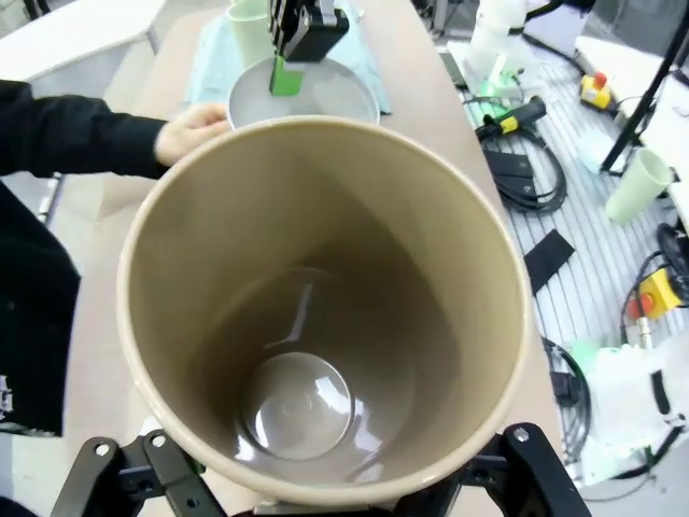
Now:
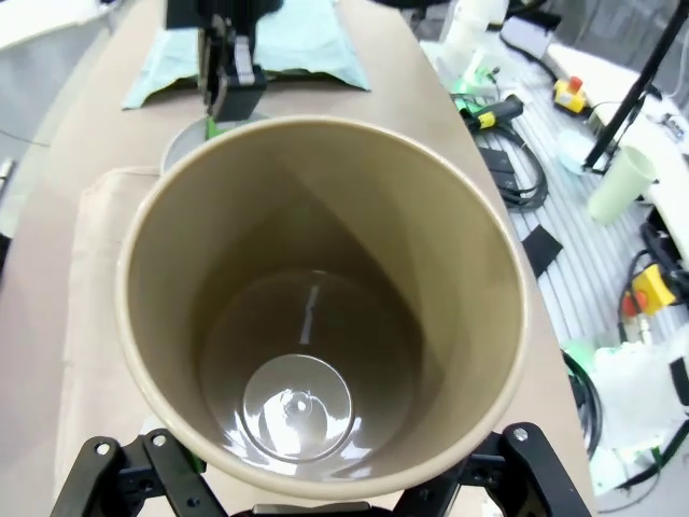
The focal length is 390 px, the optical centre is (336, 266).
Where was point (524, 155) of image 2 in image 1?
[546, 157]
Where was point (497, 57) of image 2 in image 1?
[521, 59]
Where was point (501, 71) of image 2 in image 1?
[525, 71]
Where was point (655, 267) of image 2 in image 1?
[662, 271]
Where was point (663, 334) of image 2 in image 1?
[672, 333]
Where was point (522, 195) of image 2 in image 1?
[540, 200]
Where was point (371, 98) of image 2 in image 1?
[392, 121]
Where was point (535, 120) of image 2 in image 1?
[560, 118]
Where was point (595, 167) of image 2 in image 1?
[613, 169]
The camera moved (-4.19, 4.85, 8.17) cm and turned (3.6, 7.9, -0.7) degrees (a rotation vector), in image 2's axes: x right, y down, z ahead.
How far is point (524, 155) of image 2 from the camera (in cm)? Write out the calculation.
Same point in image 1: (546, 157)
Lens distortion: too large to triangulate
Depth ≈ 72.2 cm
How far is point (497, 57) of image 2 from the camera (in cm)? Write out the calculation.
Same point in image 1: (521, 59)
Lens distortion: too large to triangulate
Depth ≈ 77.1 cm
